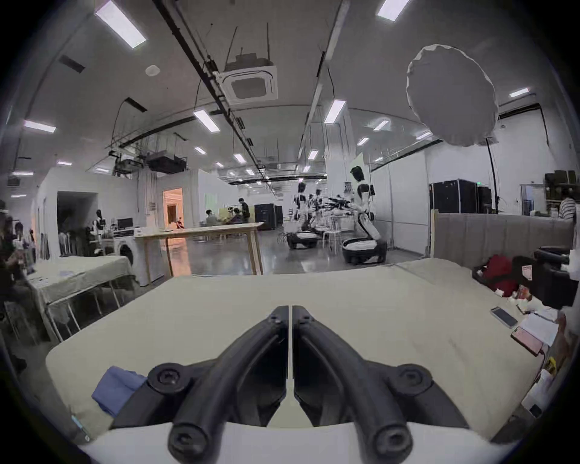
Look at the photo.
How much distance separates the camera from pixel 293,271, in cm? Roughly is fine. Its depth is about 254 cm.
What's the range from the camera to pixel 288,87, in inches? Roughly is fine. Approximately 155 in.
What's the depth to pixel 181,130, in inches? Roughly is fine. 203 in, roughly.
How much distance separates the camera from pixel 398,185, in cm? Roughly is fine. About 281 cm.
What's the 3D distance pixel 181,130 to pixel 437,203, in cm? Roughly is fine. Somewhere around 891 cm.
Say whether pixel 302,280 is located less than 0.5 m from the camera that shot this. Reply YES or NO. NO
